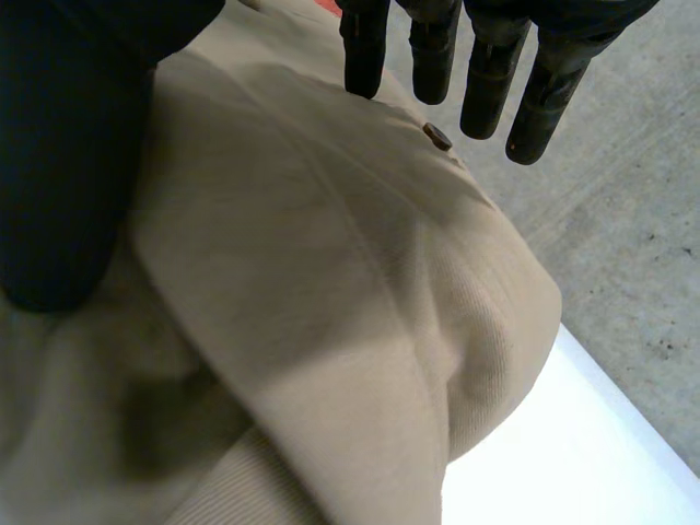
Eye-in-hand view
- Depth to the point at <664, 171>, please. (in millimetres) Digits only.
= 532
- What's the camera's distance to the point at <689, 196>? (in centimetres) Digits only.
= 51.6
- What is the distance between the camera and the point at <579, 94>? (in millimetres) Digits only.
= 593
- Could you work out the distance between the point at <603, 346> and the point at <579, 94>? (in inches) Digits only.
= 13.5
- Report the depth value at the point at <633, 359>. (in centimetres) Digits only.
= 53.6
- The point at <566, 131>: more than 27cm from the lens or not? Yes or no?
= yes
